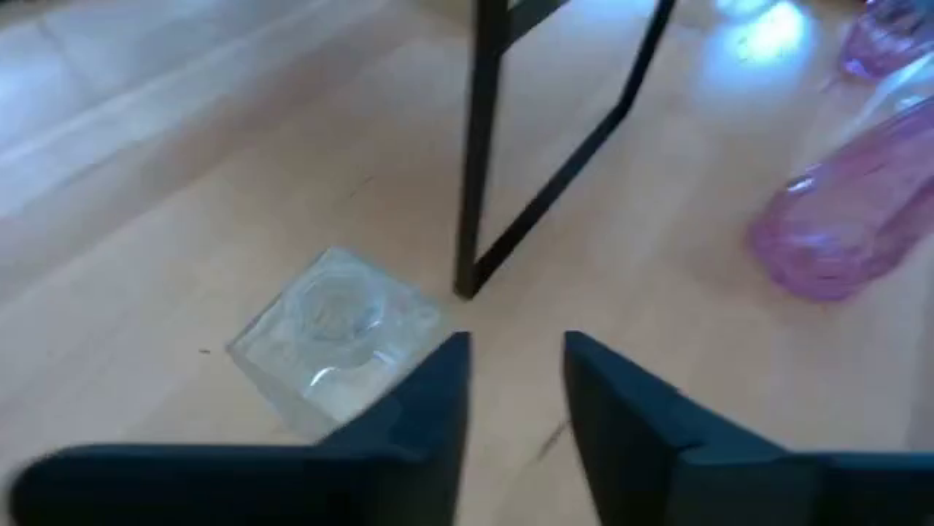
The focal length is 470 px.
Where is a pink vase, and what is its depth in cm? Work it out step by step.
Pixel: (848, 218)
Opposite edges: (831, 156), (899, 261)
Size in the image = sqrt((899 - 831)^2 + (261 - 156)^2) = 125 px
True size: about 6.2 cm
Depth = focal length * true size / size in the image = 470 * 6.2 / 125 = 23.3 cm
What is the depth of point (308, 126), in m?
0.297
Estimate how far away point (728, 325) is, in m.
0.248
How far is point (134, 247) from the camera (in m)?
0.237
